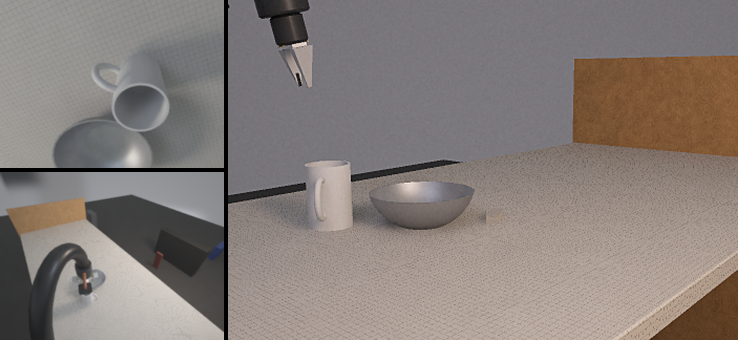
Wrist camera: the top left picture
The depth of pixel (213, 66) is 335 millimetres.
In the real scene, pixel (161, 53) and the mug at (136, 99) are separated by 84 millimetres, point to point.
Between the bowl at (103, 154) and pixel (105, 82), the distance is 220 millimetres.
The estimated distance from pixel (48, 152) to pixel (165, 84) is 273 millimetres.
The estimated distance from pixel (213, 66) to pixel (18, 39) is 307 millimetres.
